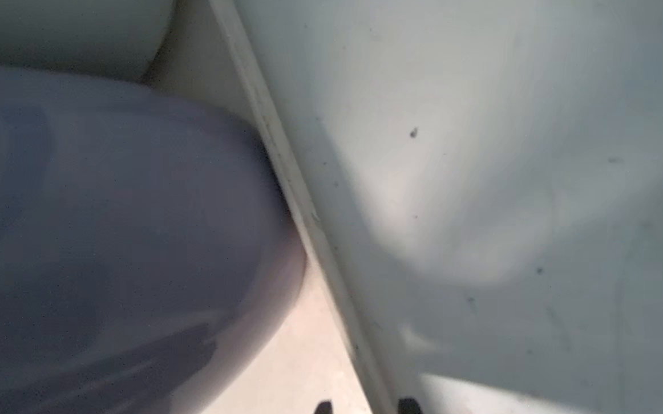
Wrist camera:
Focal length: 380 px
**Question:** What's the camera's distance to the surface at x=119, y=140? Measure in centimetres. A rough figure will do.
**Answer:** 7

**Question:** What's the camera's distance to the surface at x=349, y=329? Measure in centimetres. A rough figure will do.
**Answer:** 11

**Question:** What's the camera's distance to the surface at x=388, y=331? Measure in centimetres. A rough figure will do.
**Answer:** 11

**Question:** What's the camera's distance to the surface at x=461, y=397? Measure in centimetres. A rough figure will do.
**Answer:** 10

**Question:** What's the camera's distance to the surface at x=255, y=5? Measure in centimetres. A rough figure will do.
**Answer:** 11

